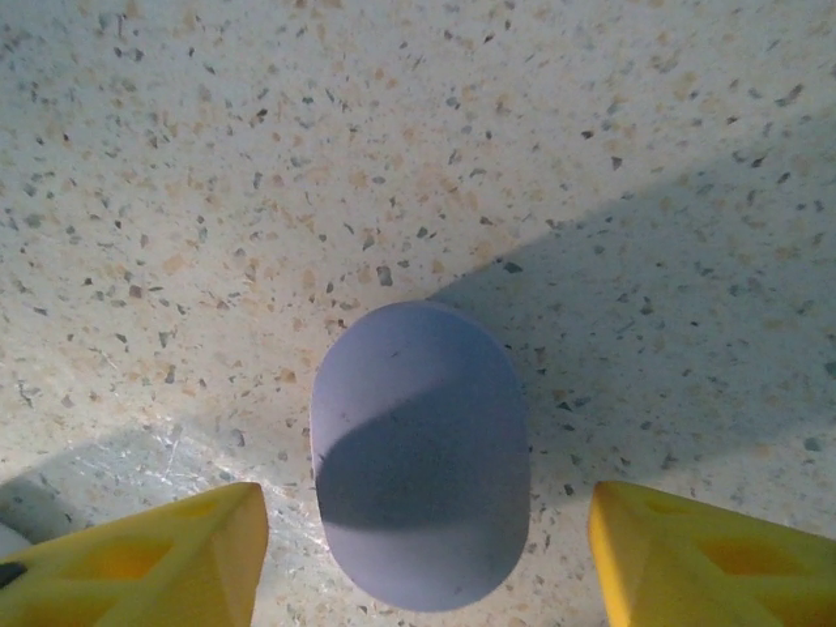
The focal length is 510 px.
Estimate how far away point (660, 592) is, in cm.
6.8
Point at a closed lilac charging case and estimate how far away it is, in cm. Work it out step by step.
Pixel: (421, 451)
Endpoints: (312, 466), (528, 447)
Span in pixels = √((528 - 312)² + (466 - 447)²) = 217 px
Actual span ≈ 4.0 cm
Distance = focal length · actual span / span in pixels = 510 · 4.0 / 217 = 9.4 cm
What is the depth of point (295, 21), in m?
0.110
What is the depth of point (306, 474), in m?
0.121
